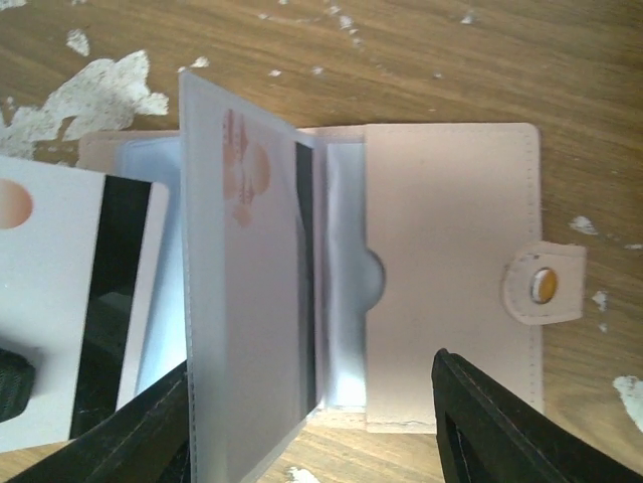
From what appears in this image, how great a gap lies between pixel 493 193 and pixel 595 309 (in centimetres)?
5.3

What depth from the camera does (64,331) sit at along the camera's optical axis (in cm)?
11.6

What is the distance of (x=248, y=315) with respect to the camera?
0.307 ft

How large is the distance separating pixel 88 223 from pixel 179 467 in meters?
0.071

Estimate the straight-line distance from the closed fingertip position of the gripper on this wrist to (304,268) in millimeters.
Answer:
41

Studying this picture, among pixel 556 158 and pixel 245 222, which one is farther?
pixel 556 158

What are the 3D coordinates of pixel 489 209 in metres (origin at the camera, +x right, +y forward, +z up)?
(0.058, 0.135, 0.011)

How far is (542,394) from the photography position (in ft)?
0.444

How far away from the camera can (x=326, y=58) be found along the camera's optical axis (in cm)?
13.8

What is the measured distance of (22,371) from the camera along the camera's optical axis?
10.8 centimetres

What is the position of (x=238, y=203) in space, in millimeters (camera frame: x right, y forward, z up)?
(-19, 88, 9)

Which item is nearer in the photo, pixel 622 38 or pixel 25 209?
pixel 25 209

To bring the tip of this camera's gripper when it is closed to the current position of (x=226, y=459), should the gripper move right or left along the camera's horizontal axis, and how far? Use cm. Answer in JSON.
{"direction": "left", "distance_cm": 2.2}

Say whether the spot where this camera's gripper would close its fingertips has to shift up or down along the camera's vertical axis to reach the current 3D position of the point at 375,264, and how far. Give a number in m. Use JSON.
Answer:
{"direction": "up", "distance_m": 0.026}

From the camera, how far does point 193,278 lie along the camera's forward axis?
74mm

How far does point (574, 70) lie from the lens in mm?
132

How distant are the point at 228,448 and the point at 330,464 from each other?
6.9 cm

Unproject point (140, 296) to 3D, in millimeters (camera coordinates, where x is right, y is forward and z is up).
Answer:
(-59, 126, -17)

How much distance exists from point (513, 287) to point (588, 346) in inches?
1.29

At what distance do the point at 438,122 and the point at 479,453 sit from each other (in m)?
0.103

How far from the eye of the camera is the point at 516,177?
13.4 cm

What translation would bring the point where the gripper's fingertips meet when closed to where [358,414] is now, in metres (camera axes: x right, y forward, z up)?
(0.012, 0.044, -0.028)

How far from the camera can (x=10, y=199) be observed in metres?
0.101

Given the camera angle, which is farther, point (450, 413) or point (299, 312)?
point (299, 312)
